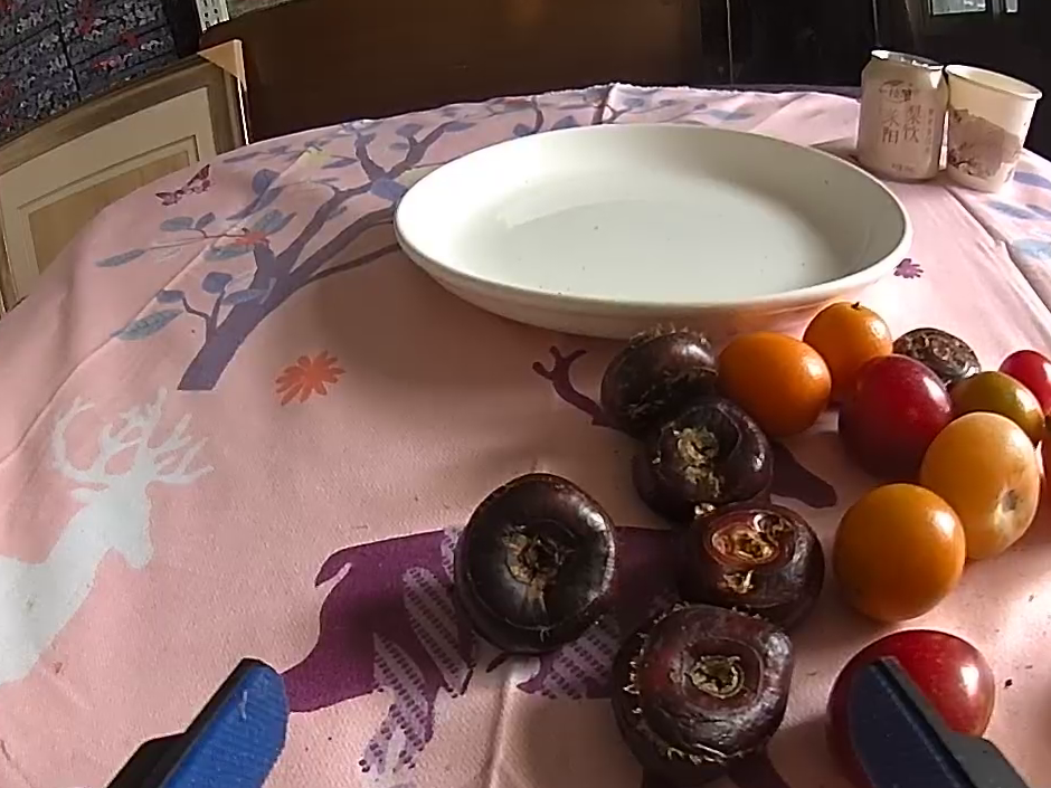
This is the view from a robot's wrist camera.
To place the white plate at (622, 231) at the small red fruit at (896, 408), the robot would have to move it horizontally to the right in the image.
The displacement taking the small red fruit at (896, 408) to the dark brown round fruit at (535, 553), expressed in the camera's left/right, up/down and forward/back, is 11.2 centimeters to the left, 4.1 centimeters down and 2.6 centimeters back.
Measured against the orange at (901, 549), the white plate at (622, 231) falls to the left in the image.
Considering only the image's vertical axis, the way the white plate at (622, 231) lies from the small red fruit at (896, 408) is up.
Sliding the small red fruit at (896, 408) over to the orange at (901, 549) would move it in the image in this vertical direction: down.
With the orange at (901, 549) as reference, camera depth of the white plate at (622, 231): farther.
